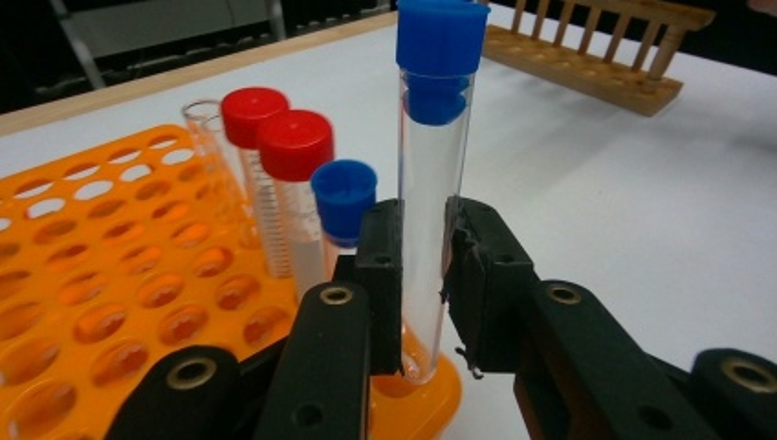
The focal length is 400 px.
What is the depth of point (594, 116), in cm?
37.3
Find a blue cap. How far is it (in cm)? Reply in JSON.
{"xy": [343, 180], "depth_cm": 9.7}
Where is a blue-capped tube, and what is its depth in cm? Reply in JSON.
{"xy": [440, 32], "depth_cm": 6.0}
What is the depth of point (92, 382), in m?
0.133
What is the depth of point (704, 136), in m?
0.351
